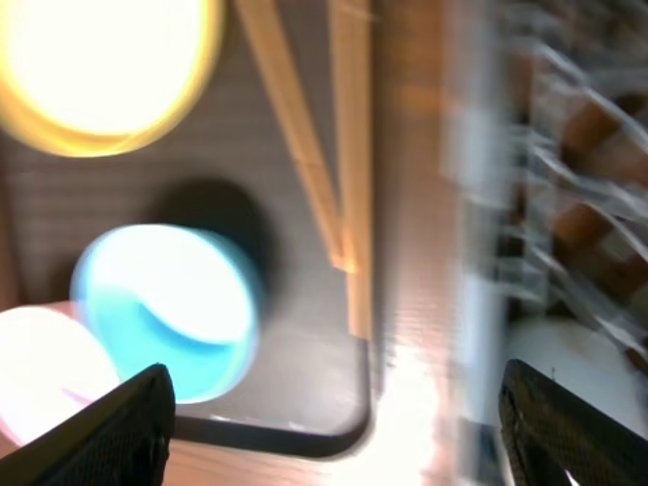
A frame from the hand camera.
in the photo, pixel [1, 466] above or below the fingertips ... below
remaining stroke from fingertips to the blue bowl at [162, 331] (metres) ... 0.193
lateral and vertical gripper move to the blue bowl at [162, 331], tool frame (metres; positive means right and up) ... -0.123, -0.123
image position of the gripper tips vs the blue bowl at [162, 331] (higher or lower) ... lower
